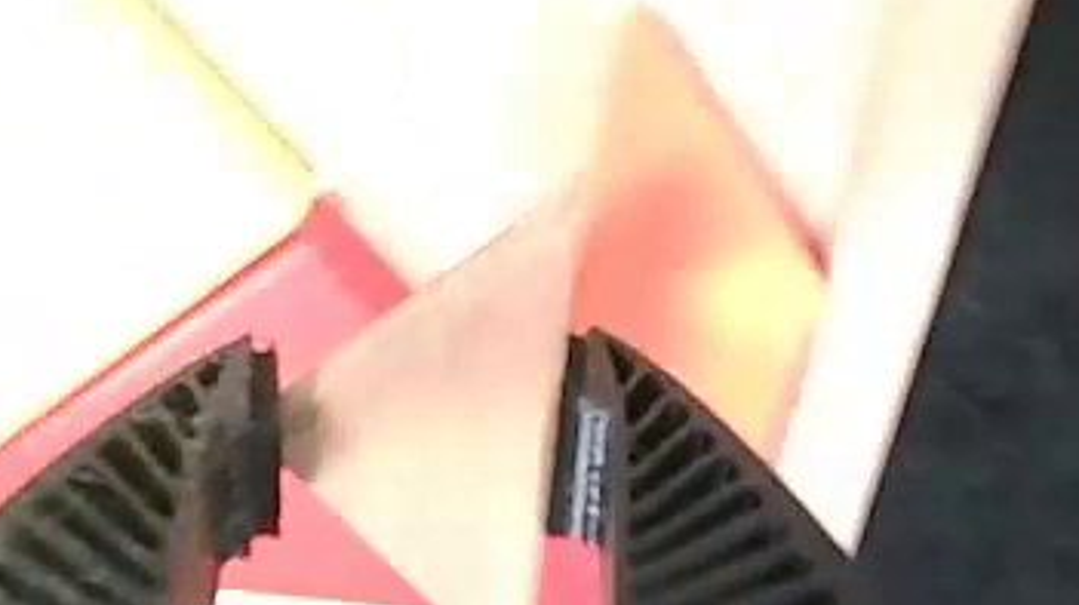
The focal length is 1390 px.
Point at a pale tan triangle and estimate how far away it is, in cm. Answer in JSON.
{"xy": [422, 434], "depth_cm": 12.1}
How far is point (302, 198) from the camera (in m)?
0.146
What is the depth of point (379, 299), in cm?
14.8
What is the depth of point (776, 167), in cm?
14.6
